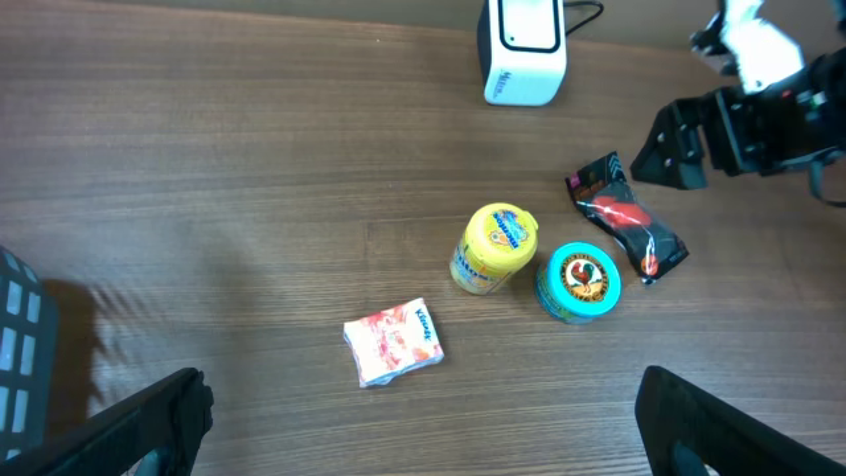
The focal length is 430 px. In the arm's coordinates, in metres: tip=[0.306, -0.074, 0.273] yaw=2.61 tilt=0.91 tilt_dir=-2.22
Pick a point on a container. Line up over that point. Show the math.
Container: at (497, 243)
Going straight down, the gripper lands at: (370, 426)
Offset right in the picture ≈ 0.087 m
Offset up in the picture ≈ 0.129 m
Picture right, in the arm's axes = (cos(yaw), sin(yaw)) = (cos(2.61), sin(2.61)) = (-0.862, 0.507)
Picture up, in the arm's axes = (-sin(yaw), cos(yaw)) = (-0.507, -0.862)
Move = offset right × picture right + offset up × picture up = 0.087 × (-0.862, 0.507) + 0.129 × (-0.507, -0.862) = (-0.140, -0.067) m
New position = tip + move = (0.306, -0.074) + (-0.140, -0.067) = (0.166, -0.141) m
Length of the move = √((-0.140)² + (-0.067)²) = 0.155 m
Lined up before moving (within 0.02 m)? 0.155 ≥ 0.02, so no
